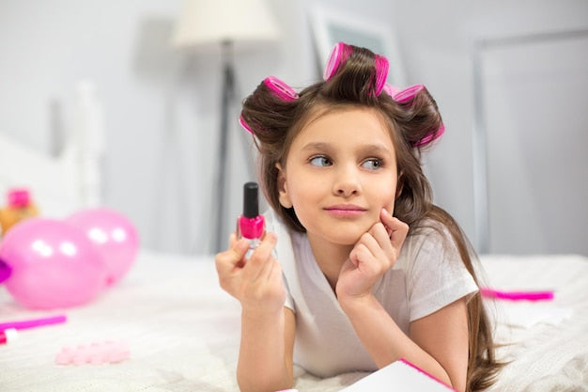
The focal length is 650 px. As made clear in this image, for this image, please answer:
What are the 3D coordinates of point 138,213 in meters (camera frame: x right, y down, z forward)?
(-0.63, 0.07, 2.62)

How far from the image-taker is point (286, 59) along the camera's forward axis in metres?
2.69

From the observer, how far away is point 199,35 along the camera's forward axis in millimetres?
2371

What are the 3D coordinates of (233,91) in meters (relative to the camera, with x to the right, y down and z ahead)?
(-0.25, -0.43, 2.65)

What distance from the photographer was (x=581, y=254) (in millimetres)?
2480

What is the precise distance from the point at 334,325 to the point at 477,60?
1986mm

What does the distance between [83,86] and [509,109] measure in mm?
1642

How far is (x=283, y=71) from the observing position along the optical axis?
2.70 meters

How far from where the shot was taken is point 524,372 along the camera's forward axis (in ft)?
2.96

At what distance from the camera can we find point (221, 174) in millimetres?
2609

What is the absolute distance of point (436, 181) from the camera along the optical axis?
284 cm

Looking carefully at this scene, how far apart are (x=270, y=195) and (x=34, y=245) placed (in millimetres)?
661

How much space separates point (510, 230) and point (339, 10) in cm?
116

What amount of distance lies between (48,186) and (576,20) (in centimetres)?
203

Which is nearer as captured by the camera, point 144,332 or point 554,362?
point 554,362

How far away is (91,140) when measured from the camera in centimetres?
223

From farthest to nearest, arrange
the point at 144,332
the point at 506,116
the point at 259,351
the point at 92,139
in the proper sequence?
the point at 506,116
the point at 92,139
the point at 144,332
the point at 259,351

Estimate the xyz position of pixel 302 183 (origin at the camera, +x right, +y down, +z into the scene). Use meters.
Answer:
(0.01, -0.02, 0.80)

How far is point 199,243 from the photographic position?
2.84 metres

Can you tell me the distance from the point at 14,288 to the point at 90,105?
3.21 ft

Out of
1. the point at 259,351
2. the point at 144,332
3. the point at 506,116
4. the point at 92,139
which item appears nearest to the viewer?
the point at 259,351

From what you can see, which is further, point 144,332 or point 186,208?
point 186,208

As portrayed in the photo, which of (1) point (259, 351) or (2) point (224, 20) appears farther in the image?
(2) point (224, 20)
